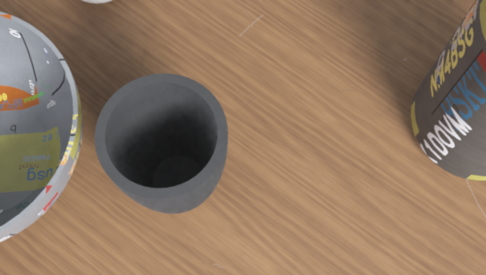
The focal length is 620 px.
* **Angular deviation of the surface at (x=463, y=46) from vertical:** 0 degrees
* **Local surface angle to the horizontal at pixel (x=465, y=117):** 90 degrees
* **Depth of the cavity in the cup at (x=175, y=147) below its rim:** 0.07 m
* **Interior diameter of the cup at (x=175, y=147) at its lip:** 0.05 m
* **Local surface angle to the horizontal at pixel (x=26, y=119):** 0 degrees
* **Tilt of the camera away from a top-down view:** 20 degrees
